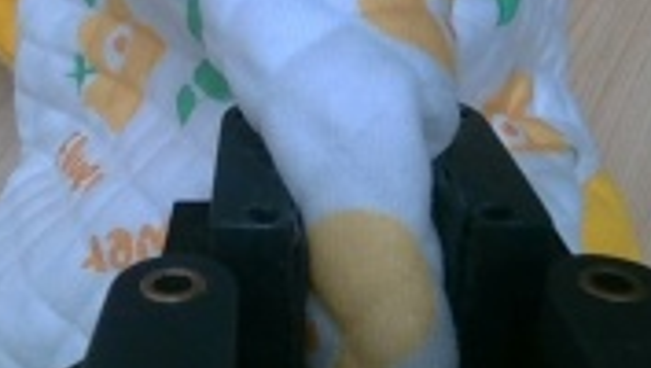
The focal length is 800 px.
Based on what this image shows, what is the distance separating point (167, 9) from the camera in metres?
0.122

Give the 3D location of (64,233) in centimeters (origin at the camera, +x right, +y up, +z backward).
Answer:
(-4.8, -0.9, -14.4)

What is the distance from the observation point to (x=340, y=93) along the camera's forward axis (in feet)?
0.286

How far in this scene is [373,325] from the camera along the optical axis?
82mm

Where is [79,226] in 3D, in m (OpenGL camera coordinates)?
(-0.045, -0.008, -0.143)

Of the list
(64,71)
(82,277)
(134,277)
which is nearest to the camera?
(134,277)

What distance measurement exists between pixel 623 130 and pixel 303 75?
14.6 centimetres

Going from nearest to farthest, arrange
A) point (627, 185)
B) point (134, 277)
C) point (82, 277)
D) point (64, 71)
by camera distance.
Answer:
point (134, 277) < point (82, 277) < point (64, 71) < point (627, 185)

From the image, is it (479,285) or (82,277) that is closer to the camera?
(479,285)

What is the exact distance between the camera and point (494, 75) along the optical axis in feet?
0.514

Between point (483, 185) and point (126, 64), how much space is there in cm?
8.6

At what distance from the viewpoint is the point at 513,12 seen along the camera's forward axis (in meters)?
0.152

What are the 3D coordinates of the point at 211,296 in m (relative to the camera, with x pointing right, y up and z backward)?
(-0.010, -0.010, -0.072)

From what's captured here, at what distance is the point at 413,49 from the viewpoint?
93 millimetres

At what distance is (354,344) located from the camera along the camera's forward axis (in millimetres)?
82

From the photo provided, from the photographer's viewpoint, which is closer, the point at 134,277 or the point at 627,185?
the point at 134,277

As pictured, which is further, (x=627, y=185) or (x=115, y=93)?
(x=627, y=185)

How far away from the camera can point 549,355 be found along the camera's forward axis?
7.4 centimetres

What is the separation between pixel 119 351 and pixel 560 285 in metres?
0.039

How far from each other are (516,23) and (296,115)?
0.081m

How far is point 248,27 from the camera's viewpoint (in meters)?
0.093

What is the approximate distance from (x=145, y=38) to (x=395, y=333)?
0.276 ft

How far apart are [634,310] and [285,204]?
0.112 feet
